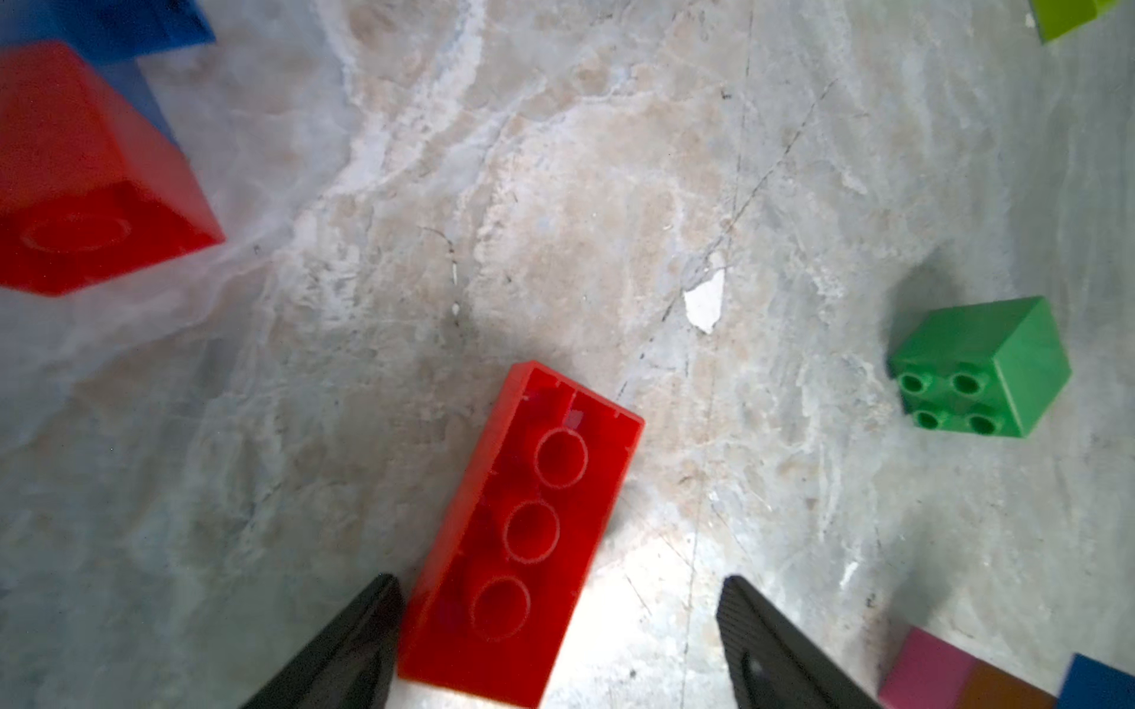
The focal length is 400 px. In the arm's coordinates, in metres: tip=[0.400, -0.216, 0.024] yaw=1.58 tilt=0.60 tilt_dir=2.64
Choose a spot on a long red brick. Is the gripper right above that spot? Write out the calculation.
Long red brick: pixel (527, 527)
Going straight down, the gripper lands at: (560, 586)
Gap right in the image ≈ -0.009 m
Gap up in the image ≈ 0.015 m
Image right, in the arm's axes = (cos(yaw), sin(yaw)) = (cos(1.58), sin(1.58)) = (-0.009, 1.000)
Image up, in the arm's axes = (-sin(yaw), cos(yaw)) = (-1.000, -0.009)
Move = gap right * image right + gap up * image up = -0.009 * (-0.009, 1.000) + 0.015 * (-1.000, -0.009) = (-0.015, -0.009) m
New position = tip + move = (0.400, -0.216) + (-0.015, -0.009) = (0.385, -0.225) m
Length of the move = sqrt((-0.015)^2 + (-0.009)^2) = 0.017 m
Lined up (within 0.02 m)? 0.017 < 0.02, so yes
